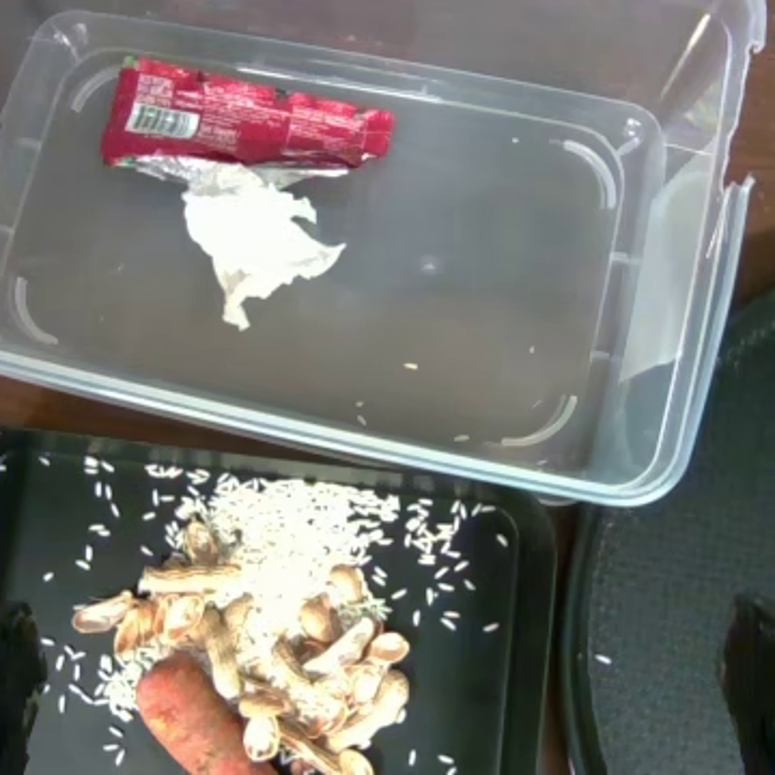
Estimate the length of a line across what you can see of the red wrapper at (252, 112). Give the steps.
Actual size ≈ 13.7 cm
Edges: (113, 111), (391, 114)
Size in the image = √((391 - 113)² + (114 - 111)²) = 278 px
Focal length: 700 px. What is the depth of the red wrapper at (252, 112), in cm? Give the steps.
Depth = focal length · actual size / size in the image = 700 · 13.7 / 278 = 34.5 cm
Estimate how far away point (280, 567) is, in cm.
31.4
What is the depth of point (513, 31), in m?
0.307
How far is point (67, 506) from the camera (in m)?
0.328
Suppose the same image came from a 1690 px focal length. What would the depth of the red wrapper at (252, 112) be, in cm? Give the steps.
Depth = focal length · actual size / size in the image = 1690 · 13.7 / 278 = 83.3 cm
